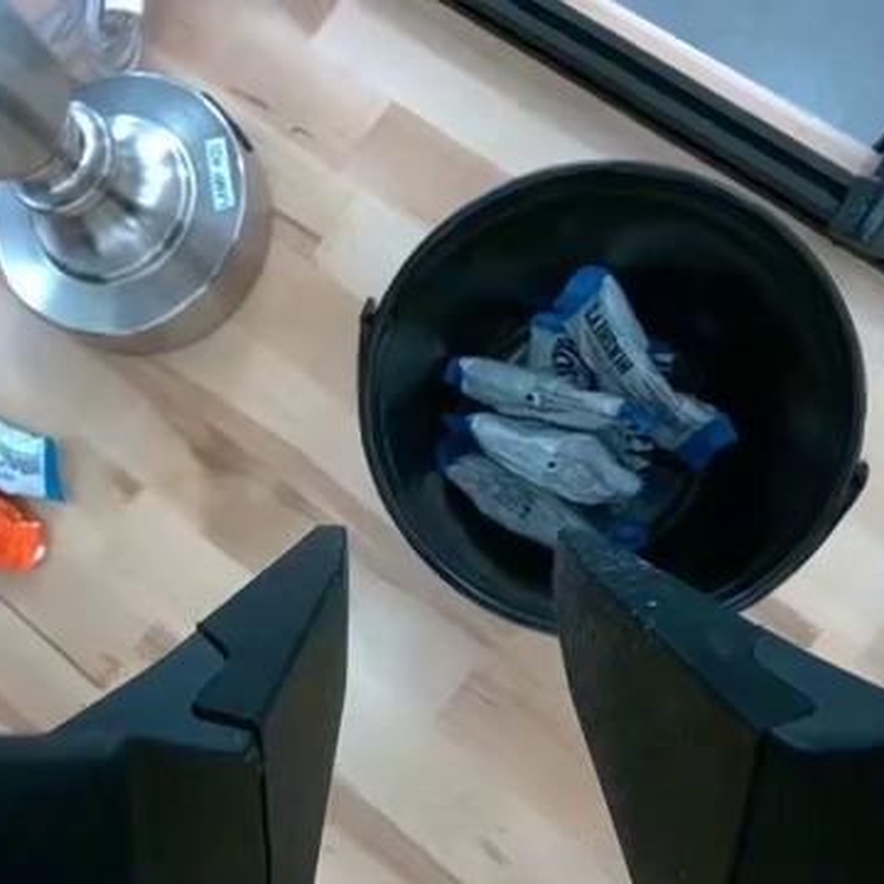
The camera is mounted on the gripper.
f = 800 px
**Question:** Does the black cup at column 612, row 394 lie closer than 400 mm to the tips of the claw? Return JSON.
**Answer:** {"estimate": true}

